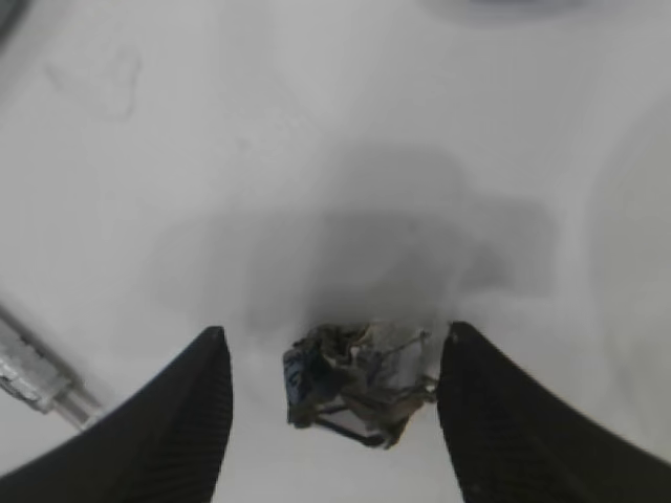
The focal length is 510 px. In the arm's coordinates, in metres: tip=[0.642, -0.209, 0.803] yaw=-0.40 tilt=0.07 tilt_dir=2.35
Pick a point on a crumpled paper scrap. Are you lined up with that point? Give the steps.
Crumpled paper scrap: at (356, 383)
Where the gripper would land: (332, 340)
Error right in the picture ≈ 0.006 m
Error up in the picture ≈ -0.005 m
Picture right, in the arm's axes = (cos(yaw), sin(yaw)) = (cos(-0.40), sin(-0.40)) = (0.921, -0.389)
Picture up, in the arm's axes = (-sin(yaw), cos(yaw)) = (0.389, 0.921)
Move = error right * picture right + error up * picture up = 0.006 * (0.921, -0.389) + (-0.005) * (0.389, 0.921) = (0.004, -0.007) m
Target = tip + move = (0.642, -0.209) + (0.004, -0.007) = (0.646, -0.216) m
Distance to move = sqrt(0.004^2 + (-0.007)^2) = 0.008 m
Lined up (within 0.02 m)? 0.008 < 0.02, so yes
